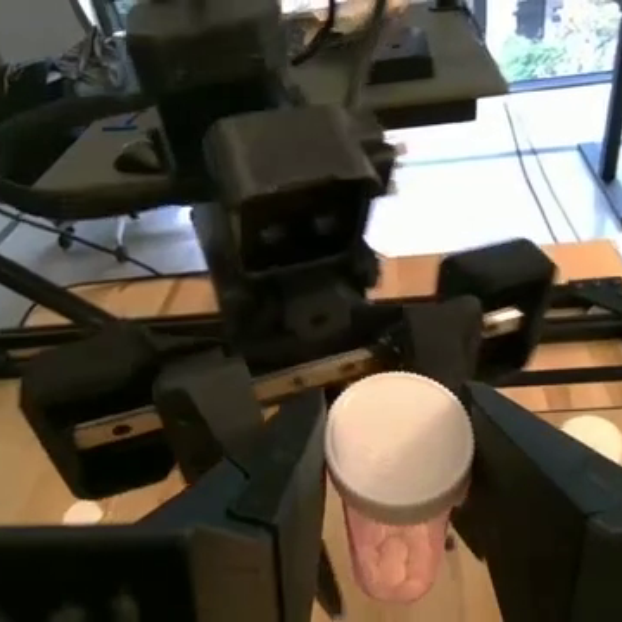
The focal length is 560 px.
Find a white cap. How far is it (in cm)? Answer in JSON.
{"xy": [399, 443], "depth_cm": 9.3}
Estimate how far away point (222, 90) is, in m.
0.21
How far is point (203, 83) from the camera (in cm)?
20.8
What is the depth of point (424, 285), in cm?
69.1
